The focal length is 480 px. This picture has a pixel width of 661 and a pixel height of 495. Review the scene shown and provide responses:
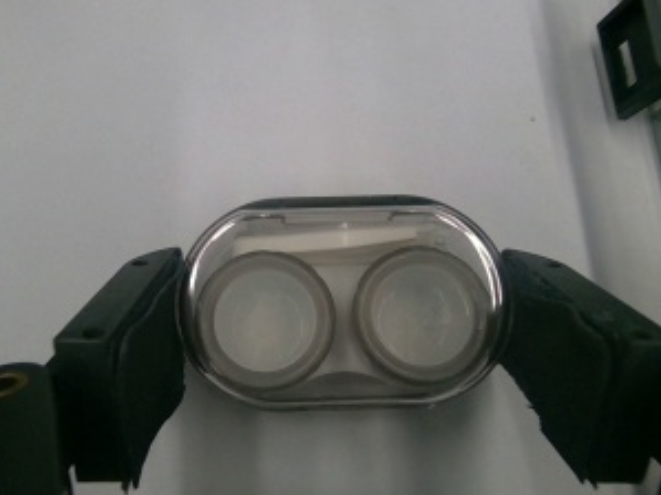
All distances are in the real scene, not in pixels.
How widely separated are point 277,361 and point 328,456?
40 mm

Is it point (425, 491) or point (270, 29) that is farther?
point (270, 29)

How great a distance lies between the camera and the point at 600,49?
13.5 cm

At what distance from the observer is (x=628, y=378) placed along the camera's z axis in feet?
0.209

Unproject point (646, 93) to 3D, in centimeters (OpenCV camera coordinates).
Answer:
(7.3, -3.5, 11.5)

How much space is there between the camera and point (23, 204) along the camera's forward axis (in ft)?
0.369

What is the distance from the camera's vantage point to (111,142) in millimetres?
118

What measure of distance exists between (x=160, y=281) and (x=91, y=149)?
0.194 feet

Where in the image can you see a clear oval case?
[341,303]

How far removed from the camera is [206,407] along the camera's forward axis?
0.105m

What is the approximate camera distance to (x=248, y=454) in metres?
0.103

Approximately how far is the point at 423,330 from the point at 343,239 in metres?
0.024

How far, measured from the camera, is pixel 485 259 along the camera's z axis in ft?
0.280

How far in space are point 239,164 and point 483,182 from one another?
0.061 m

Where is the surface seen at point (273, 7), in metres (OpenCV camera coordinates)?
(-0.016, -0.066, 0.131)

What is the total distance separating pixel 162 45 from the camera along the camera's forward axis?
0.126 m

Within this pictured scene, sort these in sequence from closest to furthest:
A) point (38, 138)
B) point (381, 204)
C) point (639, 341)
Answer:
point (639, 341)
point (381, 204)
point (38, 138)

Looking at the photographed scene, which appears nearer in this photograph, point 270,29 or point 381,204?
point 381,204
